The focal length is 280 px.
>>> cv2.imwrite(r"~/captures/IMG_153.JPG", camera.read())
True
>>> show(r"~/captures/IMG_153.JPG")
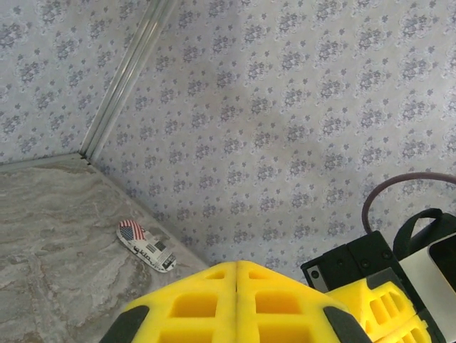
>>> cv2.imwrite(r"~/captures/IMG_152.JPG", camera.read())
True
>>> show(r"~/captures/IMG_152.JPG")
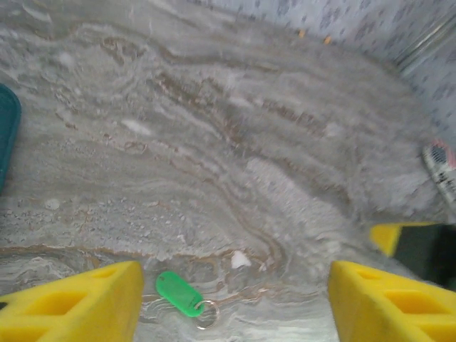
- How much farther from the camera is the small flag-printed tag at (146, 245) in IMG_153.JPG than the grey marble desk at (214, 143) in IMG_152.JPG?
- 30.4 centimetres.
